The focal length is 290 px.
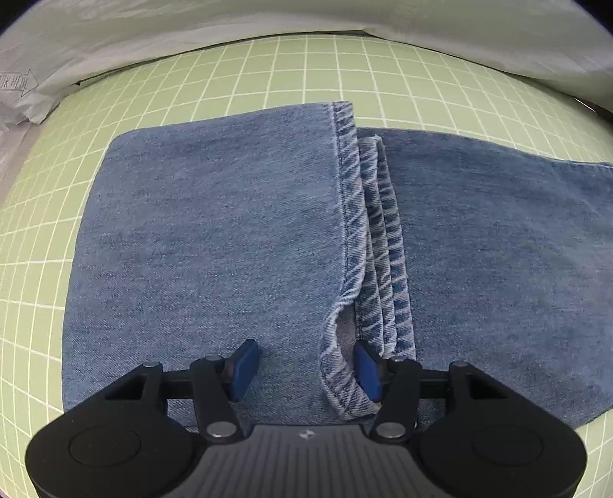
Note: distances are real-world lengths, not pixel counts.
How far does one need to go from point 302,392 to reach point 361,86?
0.295 m

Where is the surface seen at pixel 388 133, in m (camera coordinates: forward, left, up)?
(0.206, -0.068, 0.124)

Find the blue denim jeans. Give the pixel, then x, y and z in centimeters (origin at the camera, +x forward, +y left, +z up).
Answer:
(215, 245), at (17.5, 5.5, 2.6)

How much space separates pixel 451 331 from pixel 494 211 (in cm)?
10.7

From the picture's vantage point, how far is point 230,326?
158mm

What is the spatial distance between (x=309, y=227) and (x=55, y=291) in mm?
246

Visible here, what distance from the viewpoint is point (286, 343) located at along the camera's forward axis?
147 millimetres

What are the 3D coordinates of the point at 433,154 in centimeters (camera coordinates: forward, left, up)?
(20.1, -10.4, 10.6)

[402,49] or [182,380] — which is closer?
[182,380]

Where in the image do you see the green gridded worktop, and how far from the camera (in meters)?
[268,69], 0.269 meters

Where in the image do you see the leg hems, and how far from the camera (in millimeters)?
(368,238), 162 millimeters

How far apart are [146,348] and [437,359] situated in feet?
0.560

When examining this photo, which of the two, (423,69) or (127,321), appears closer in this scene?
(127,321)

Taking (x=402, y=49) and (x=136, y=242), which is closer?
(x=136, y=242)

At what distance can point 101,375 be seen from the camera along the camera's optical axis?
5.78 inches

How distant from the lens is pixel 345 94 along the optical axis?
0.248 meters

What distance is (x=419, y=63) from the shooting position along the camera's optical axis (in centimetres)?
26.9

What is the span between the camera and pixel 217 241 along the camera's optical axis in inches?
6.89

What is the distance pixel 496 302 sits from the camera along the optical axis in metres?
0.161

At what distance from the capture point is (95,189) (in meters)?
0.187
